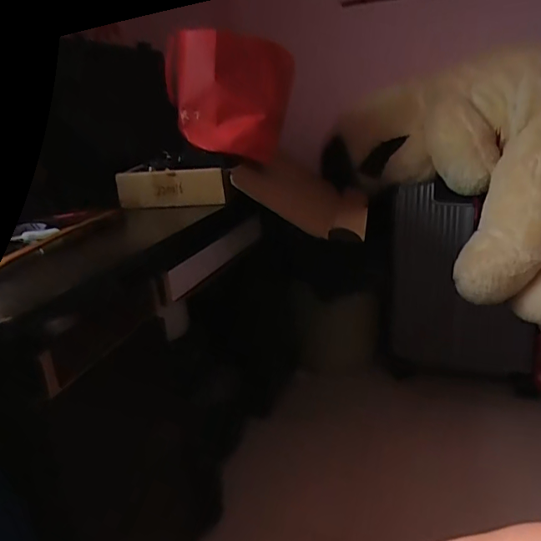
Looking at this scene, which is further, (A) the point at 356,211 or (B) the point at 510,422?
(B) the point at 510,422

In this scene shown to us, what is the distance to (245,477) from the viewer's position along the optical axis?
141.9 centimetres

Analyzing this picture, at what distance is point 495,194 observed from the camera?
1.261 metres

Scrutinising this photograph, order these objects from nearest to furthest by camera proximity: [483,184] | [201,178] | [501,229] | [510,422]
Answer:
1. [201,178]
2. [501,229]
3. [483,184]
4. [510,422]

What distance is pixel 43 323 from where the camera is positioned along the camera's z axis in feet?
2.139

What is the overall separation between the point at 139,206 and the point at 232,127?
0.971 feet

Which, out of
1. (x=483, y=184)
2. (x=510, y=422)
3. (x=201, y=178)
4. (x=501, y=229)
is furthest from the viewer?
(x=510, y=422)

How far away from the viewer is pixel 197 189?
109.1cm

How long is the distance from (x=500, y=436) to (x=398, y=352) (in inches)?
15.32

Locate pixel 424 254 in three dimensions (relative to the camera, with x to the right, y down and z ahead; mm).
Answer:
(463, -49, 1463)

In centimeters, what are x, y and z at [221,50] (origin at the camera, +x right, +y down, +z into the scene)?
(-12.0, -53.8, 119.0)

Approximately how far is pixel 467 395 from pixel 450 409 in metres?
0.071

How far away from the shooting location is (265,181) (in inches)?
50.79

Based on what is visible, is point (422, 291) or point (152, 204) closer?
point (152, 204)

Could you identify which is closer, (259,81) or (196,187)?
(196,187)

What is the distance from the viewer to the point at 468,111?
1258 mm

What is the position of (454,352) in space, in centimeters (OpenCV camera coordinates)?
(59.6, 26.6, 157.3)

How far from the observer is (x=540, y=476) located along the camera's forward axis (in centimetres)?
144.4

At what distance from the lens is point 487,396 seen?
1564mm

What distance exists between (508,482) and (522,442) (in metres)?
0.130

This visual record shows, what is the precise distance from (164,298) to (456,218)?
0.917m

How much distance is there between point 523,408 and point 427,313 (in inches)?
15.92

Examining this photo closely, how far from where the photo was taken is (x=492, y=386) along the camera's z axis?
155.6 cm
